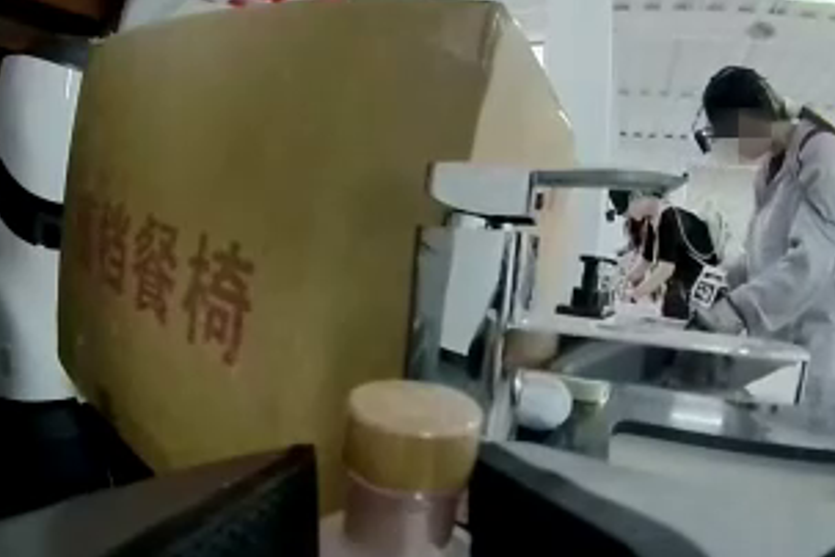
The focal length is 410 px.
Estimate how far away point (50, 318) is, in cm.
71.8
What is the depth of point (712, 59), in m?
3.051
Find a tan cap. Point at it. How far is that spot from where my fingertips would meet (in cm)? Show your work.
Where the fingertips would meet: at (422, 444), depth: about 11.0 cm
Tan cap: at (411, 434), depth: about 8.4 cm
Ahead = object depth - fingertip depth = 8.4 - 11.0 = -2.6 cm
Right of the fingertips: about -0.4 cm
Down from the fingertips: about -1.5 cm
Distance = sqrt(ahead^2 + right^2 + down^2) = sqrt((-2.6)^2 + (-0.4)^2 + (-1.5)^2) = 3.0 cm
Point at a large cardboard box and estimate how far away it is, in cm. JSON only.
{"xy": [246, 175], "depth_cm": 28.4}
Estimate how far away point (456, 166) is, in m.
0.164
